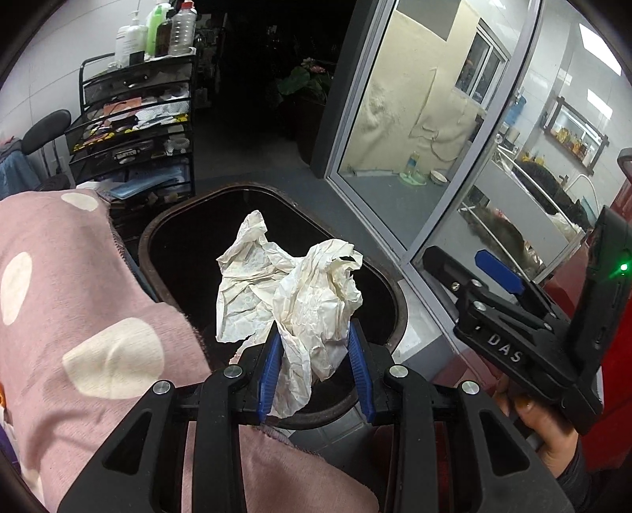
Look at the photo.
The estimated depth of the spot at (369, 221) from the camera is 136 cm.
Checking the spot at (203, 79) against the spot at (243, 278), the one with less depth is the spot at (243, 278).
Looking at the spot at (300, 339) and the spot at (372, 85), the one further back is the spot at (372, 85).
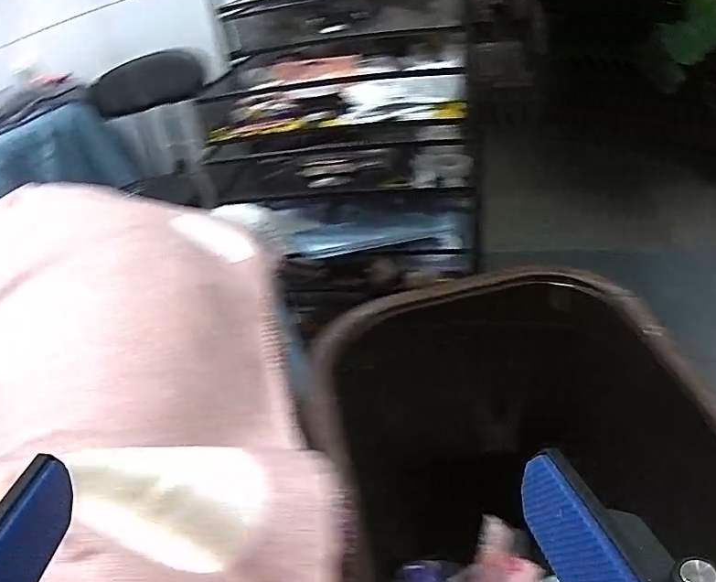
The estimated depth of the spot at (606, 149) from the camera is 224 cm.
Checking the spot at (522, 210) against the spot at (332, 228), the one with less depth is the spot at (332, 228).
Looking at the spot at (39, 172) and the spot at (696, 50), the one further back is the spot at (696, 50).
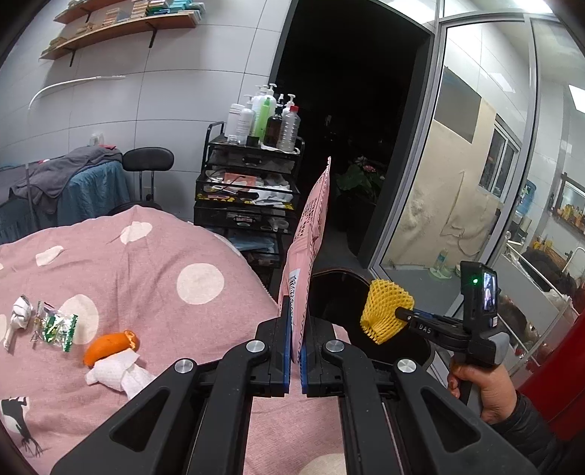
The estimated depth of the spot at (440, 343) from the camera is 19 cm.
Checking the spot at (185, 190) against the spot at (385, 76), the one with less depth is the spot at (185, 190).
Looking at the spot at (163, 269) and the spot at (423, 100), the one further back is the spot at (423, 100).
